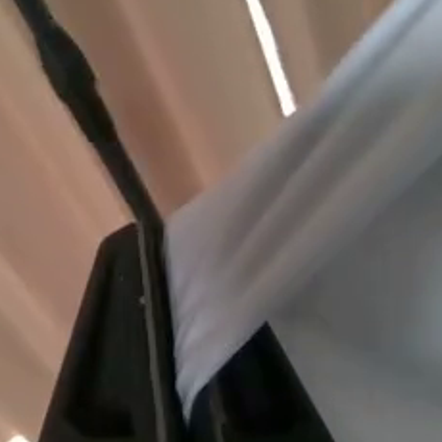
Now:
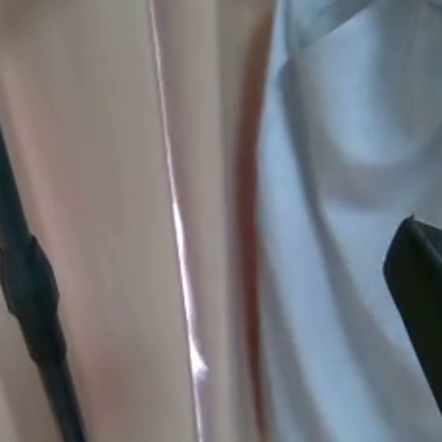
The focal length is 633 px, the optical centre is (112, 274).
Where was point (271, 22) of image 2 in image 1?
out of view
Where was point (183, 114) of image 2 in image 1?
out of view
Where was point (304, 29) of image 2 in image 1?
out of view
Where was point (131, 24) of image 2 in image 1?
out of view
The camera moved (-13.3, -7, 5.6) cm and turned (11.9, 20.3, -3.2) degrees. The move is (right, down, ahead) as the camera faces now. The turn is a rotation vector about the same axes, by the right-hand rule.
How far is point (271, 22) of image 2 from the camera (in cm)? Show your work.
In image 1: out of view, so can't triangulate
Depth: about 54.3 cm
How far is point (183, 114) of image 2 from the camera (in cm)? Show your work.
In image 1: out of view, so can't triangulate
Depth: about 55.0 cm
